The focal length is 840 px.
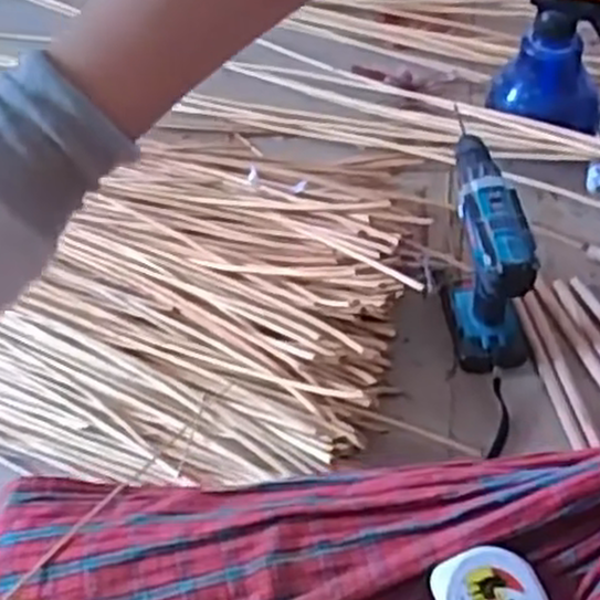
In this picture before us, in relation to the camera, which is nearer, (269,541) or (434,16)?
(269,541)

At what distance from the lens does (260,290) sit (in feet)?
3.077

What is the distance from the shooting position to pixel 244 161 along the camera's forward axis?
1.045m

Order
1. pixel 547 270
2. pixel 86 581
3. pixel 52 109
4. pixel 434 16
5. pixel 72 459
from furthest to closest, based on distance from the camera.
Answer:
1. pixel 434 16
2. pixel 547 270
3. pixel 72 459
4. pixel 86 581
5. pixel 52 109

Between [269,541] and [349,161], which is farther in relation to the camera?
[349,161]

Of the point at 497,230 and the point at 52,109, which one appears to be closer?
the point at 52,109

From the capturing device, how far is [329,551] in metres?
0.491

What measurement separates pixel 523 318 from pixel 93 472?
48.2 centimetres

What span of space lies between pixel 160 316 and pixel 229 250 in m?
0.117

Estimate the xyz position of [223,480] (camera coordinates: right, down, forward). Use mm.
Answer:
(-77, 170, 869)

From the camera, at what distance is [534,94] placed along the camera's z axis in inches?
40.67

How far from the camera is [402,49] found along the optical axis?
4.034ft

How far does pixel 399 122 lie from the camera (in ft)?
3.702

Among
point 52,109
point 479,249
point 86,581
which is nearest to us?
point 52,109

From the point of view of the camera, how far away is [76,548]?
0.501 m

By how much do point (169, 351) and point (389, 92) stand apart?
1.620 ft

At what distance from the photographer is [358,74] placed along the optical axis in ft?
3.874

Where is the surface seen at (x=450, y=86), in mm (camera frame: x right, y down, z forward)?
(219, -313, 1196)

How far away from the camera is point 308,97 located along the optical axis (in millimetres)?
1158

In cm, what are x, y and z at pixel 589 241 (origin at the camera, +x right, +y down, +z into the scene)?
(36.1, -7.9, 106.9)

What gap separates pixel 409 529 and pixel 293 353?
40.4 cm

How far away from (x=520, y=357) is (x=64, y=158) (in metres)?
0.718

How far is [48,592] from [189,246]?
54.5 cm
